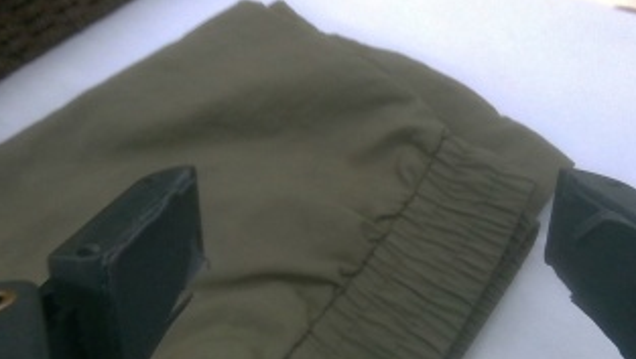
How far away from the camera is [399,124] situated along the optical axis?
23.1 cm

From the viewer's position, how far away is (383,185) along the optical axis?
0.713 feet

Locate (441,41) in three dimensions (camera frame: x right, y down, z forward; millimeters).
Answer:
(88, -98, 305)

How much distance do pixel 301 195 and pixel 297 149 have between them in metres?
0.042

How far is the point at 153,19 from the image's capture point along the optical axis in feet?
1.212

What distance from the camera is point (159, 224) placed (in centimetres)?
7.9

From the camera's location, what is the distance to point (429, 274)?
18.3cm

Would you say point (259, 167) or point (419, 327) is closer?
point (419, 327)

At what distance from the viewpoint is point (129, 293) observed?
71mm

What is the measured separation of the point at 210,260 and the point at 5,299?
146mm

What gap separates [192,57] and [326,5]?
0.405 feet

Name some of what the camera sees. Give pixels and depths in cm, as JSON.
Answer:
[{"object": "gathered waistband", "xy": [421, 278], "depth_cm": 18.3}]

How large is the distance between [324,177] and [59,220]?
14.9 centimetres

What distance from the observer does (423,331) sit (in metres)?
0.171

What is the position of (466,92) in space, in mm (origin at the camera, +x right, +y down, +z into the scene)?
(84, -49, 244)

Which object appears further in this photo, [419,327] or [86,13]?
[86,13]

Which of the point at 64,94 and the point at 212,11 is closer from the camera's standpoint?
the point at 64,94

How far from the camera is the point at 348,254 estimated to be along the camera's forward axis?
7.63 inches
